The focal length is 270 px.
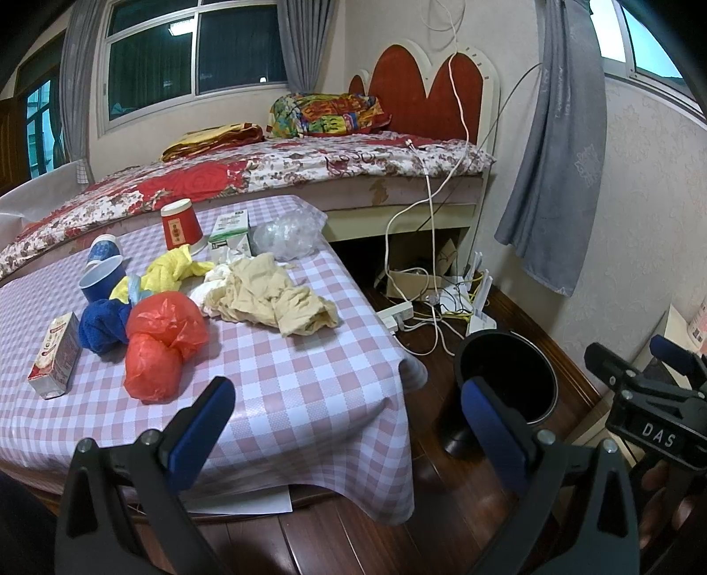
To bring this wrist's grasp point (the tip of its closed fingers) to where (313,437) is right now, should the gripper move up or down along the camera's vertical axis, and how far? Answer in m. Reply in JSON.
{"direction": "down", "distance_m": 0.071}

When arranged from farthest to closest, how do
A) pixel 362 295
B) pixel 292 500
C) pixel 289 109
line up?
1. pixel 289 109
2. pixel 292 500
3. pixel 362 295

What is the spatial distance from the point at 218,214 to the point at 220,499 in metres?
0.568

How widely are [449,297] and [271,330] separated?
2.808 ft

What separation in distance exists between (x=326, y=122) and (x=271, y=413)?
1.445m

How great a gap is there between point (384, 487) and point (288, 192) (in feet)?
2.077

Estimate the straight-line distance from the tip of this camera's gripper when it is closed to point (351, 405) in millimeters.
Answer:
77

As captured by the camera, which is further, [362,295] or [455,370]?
[455,370]

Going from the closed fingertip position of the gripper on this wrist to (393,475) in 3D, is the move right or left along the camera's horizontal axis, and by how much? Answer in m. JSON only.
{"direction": "right", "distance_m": 0.048}

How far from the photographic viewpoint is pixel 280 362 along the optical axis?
21.6 centimetres

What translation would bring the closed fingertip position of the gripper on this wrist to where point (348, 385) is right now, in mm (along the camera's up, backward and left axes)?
(-29, -68, -3)

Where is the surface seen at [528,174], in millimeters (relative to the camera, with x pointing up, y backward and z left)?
(338, -539, -487)

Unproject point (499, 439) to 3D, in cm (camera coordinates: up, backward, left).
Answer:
(-4.7, -7.3, -5.2)

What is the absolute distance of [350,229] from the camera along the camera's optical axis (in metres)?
0.773

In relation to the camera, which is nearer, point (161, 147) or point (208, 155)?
point (208, 155)

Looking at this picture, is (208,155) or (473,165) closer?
(473,165)

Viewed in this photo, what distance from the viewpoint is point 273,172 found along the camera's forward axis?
590 mm

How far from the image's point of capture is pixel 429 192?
2.322 ft

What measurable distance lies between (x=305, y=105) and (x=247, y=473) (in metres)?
1.628

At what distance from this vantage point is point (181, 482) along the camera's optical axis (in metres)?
0.059

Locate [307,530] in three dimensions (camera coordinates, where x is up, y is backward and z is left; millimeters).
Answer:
(-465, -404, 77)

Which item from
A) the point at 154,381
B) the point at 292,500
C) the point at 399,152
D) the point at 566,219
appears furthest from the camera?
the point at 399,152

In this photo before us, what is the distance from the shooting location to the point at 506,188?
78.4 centimetres

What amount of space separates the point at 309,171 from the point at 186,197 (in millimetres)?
312

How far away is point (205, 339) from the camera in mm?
208

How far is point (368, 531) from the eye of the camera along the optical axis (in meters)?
0.405

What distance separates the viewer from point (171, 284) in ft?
0.882
